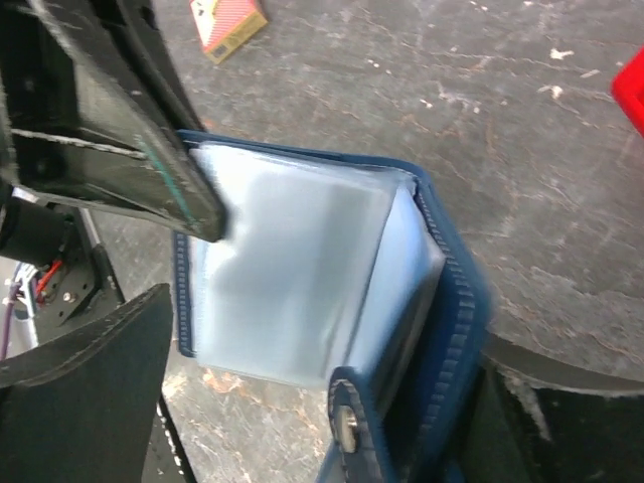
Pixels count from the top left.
Prompt: the depth at the spot at pixel (599, 387)? Answer in centimeters.
Response: 6.6 centimetres

Prompt: Who is nearer to the camera, the spot at pixel (465, 28) or the spot at pixel (126, 324)?
Response: the spot at pixel (126, 324)

Prompt: is the spot at pixel (456, 444) closer than 15 centimetres to the camera
Response: yes

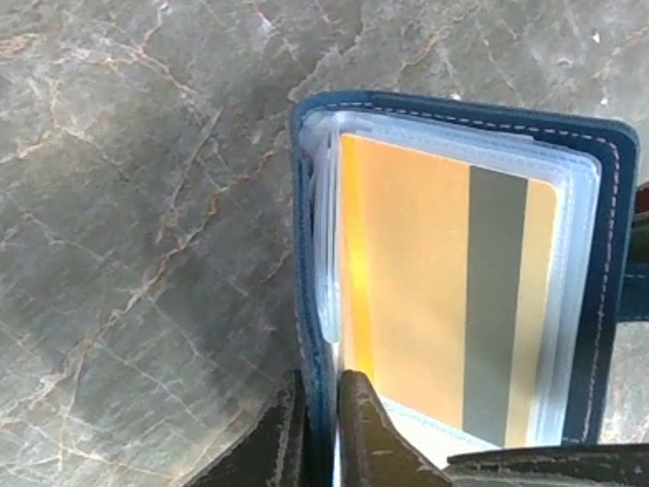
Prompt: the depth at the spot at pixel (333, 130)? Answer in centimeters.
Response: 15.4 centimetres

Prompt: is the spot at pixel (580, 444) closer than 9 centimetres to the camera
Response: no

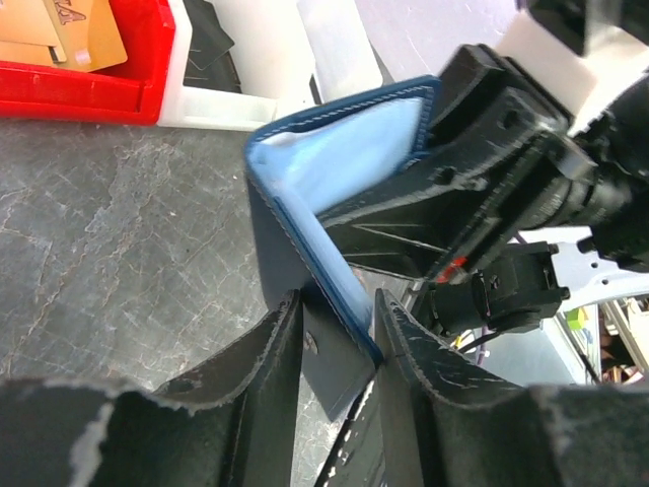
Prompt: the depth at the spot at pixel (70, 351)? Answer in centimeters.
Response: 25.0 centimetres

Prompt: is the spot at pixel (588, 212) closer than 50 centimetres to the camera
Response: yes

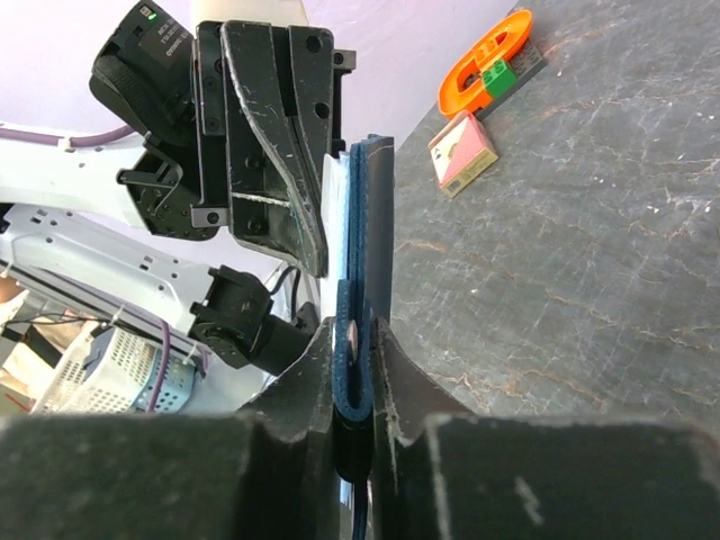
Prompt: the depth at the spot at pixel (225, 203)? Answer in centimeters.
Response: 25.1 centimetres

Prompt: is the spot at pixel (0, 198) closer than 80 centimetres to the camera
Response: yes

